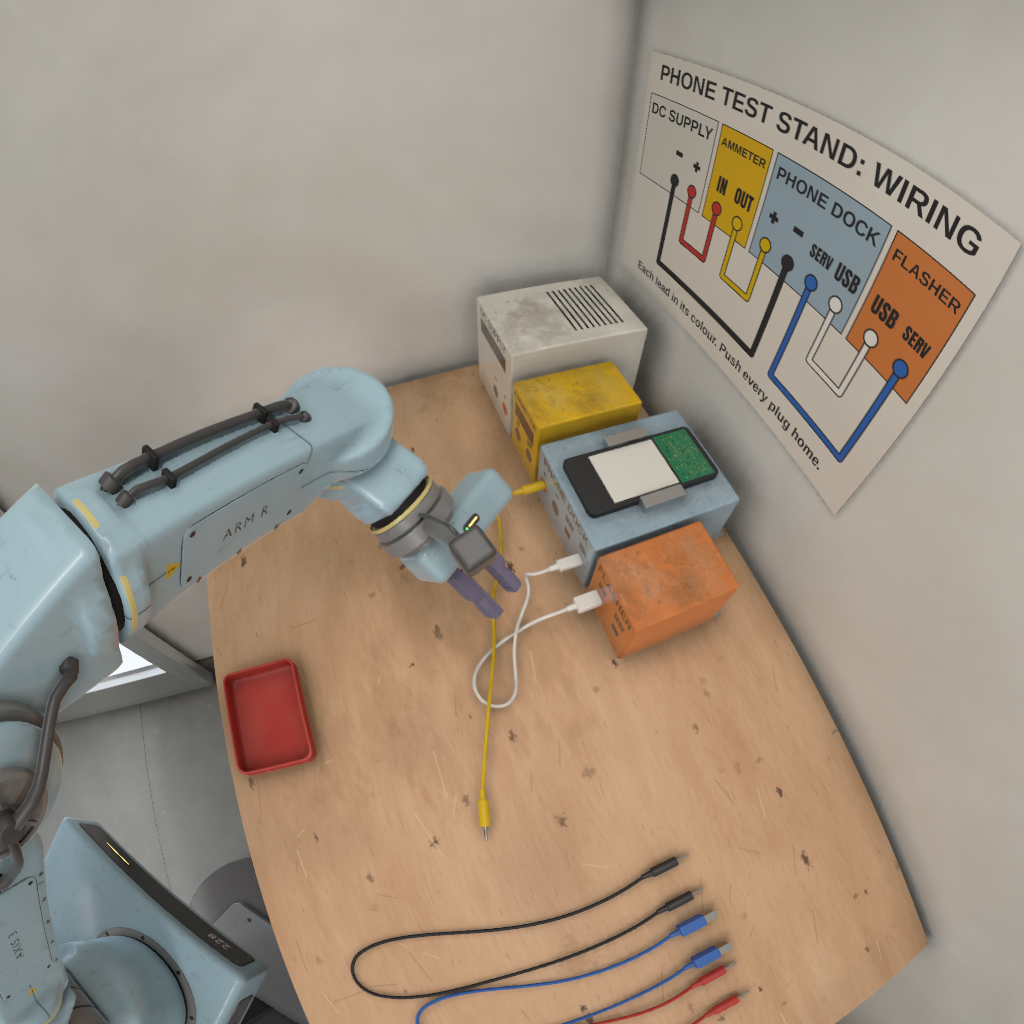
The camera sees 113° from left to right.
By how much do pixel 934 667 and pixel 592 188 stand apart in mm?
662

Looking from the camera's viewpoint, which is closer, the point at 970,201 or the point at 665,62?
the point at 970,201

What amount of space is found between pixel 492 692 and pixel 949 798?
1.565ft

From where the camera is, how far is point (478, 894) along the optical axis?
385 millimetres

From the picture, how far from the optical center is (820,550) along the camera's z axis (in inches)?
18.12

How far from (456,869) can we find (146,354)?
683 mm

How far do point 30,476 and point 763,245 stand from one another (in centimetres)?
100.9

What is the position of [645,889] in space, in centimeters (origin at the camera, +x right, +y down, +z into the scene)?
(12.4, 35.1, 38.5)

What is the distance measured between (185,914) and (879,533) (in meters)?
0.853

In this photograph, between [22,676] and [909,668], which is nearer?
[22,676]

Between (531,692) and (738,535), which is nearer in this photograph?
(531,692)

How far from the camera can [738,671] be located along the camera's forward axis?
506 millimetres

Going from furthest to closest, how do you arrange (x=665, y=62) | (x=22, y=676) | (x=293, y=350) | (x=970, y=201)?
(x=293, y=350)
(x=665, y=62)
(x=970, y=201)
(x=22, y=676)

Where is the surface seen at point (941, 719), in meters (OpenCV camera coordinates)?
(0.384, 0.185, 0.328)

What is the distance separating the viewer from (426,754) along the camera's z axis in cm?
45.9

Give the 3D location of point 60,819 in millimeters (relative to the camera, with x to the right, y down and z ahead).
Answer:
(-1351, 920, 942)

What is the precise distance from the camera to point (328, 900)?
0.372 meters

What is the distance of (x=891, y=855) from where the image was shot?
37.4 cm

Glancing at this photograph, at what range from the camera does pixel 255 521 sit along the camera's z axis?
27.9cm

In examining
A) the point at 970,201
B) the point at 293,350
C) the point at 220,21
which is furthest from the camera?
the point at 293,350

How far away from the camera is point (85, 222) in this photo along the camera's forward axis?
364 mm

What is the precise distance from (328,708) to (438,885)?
207mm

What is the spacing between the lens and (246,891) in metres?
0.759
